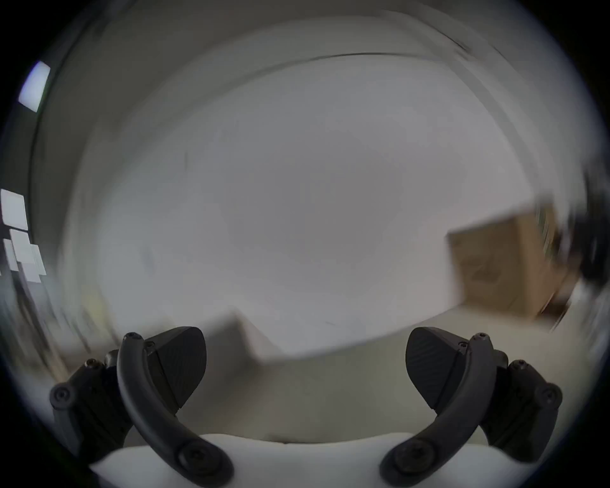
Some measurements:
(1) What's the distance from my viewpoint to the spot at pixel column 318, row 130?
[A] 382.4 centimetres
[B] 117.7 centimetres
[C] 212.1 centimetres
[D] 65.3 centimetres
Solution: [B] 117.7 centimetres
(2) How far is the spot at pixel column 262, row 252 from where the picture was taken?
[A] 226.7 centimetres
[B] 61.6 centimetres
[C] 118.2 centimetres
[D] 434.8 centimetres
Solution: [C] 118.2 centimetres
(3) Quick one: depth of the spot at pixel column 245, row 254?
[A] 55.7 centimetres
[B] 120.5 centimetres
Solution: [B] 120.5 centimetres
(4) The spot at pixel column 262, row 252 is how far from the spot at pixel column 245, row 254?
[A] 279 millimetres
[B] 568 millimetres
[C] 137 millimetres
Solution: [C] 137 millimetres
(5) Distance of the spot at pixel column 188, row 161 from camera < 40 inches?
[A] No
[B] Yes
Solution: [A] No
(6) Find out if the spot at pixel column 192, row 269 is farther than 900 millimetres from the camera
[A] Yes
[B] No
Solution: [A] Yes
